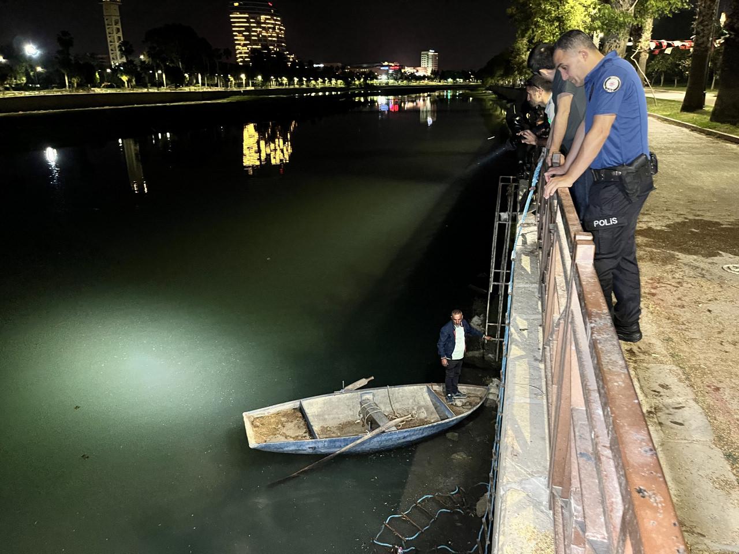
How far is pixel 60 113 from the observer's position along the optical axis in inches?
2440

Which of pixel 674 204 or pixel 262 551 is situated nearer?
pixel 262 551

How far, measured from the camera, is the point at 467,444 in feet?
28.2

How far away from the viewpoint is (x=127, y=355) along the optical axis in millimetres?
12219

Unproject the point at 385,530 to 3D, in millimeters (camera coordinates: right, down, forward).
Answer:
(236, 3636, 7262)

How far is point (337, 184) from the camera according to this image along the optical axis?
34.2 m

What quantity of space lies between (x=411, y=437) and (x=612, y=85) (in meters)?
6.27

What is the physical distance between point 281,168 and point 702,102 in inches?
1100

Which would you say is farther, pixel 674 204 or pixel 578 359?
pixel 674 204

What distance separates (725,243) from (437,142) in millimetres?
49452

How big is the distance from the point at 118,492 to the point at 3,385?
4949 millimetres

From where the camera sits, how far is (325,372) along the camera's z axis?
11.6m

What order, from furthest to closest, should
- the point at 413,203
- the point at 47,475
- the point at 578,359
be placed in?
the point at 413,203 → the point at 47,475 → the point at 578,359

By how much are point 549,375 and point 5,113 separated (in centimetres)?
7121

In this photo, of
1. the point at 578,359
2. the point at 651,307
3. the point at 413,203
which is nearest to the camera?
the point at 578,359

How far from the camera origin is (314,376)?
11.4 m

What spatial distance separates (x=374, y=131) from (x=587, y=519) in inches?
2582

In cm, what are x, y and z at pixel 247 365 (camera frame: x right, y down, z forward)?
(-283, 206, 1176)

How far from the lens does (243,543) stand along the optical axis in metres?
7.24

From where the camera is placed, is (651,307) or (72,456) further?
(72,456)

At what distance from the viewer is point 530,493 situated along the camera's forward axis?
344cm

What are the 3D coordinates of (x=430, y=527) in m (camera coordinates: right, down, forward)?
(0.87, 3.54, 7.14)

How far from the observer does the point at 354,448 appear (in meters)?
8.20
